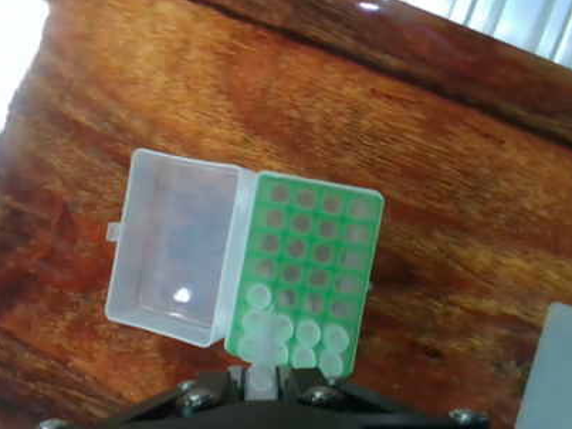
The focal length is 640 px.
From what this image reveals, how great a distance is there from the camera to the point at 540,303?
1.863 ft

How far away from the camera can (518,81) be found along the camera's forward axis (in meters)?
0.56

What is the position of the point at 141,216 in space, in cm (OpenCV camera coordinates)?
(-11.1, 0.2, 48.7)

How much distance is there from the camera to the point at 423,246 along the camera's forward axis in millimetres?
562

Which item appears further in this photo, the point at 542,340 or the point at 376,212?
the point at 542,340

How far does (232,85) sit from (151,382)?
269 mm

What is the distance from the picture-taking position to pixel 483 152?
559 millimetres

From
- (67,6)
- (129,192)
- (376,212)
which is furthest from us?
(67,6)

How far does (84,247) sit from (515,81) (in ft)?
1.31

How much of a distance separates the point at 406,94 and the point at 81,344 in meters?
0.36

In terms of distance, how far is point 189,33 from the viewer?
0.55m

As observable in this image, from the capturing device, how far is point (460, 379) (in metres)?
0.57

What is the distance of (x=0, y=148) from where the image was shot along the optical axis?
54.9cm

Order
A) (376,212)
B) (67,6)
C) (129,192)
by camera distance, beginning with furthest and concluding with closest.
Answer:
(67,6) → (129,192) → (376,212)

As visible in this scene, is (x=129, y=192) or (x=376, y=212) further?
(x=129, y=192)

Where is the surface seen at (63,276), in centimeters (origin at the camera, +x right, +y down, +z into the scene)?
(-19.4, 5.4, 55.7)

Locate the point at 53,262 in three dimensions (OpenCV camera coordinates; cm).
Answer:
(-20.3, 4.1, 55.6)

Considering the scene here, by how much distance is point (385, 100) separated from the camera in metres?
0.55

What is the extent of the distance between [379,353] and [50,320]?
0.29 meters

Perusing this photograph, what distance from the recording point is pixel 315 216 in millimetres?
421

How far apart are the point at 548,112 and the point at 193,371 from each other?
381 mm

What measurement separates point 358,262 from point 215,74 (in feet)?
0.74

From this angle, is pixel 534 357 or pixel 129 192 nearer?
pixel 129 192
